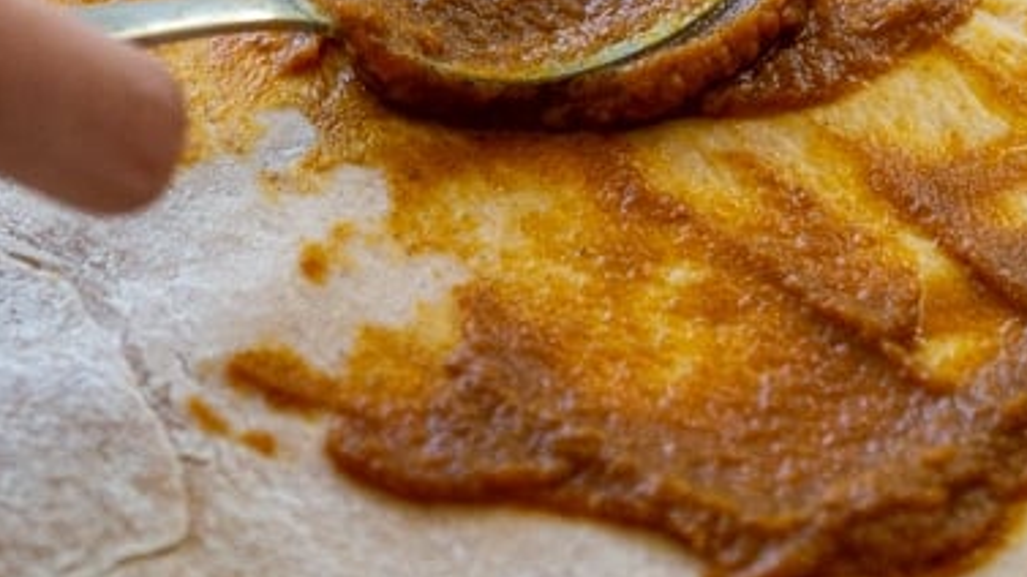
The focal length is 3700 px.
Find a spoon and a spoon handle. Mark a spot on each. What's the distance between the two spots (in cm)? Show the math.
Spoon: pixel (529, 4), depth ~ 50.8 cm
Spoon handle: pixel (205, 14), depth ~ 48.1 cm
Gap across the image ~ 4.3 cm
Depth gap = 50.8 - 48.1 = 2.7 cm
Total distance = sqrt(gap across the image**2 + depth gap**2) = sqrt(4.3**2 + 2.7**2) = 5.1 cm
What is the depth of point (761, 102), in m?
0.508
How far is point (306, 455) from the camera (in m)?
0.465
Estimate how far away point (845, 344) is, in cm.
48.1
